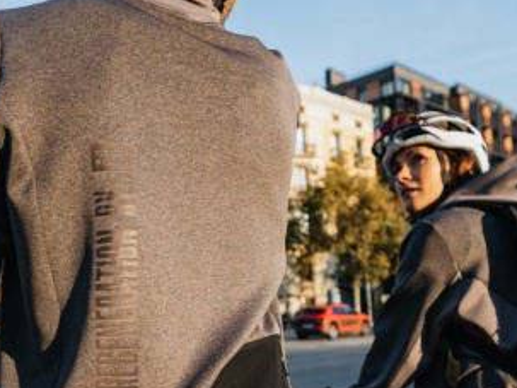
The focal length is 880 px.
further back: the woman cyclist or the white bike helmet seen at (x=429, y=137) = The white bike helmet
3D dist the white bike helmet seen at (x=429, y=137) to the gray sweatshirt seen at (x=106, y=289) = 47.7 in
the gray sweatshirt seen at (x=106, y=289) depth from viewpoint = 41.0 in
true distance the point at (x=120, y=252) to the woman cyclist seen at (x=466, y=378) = 37.2 in
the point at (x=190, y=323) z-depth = 42.0 in
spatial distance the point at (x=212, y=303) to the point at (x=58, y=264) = 7.5 in
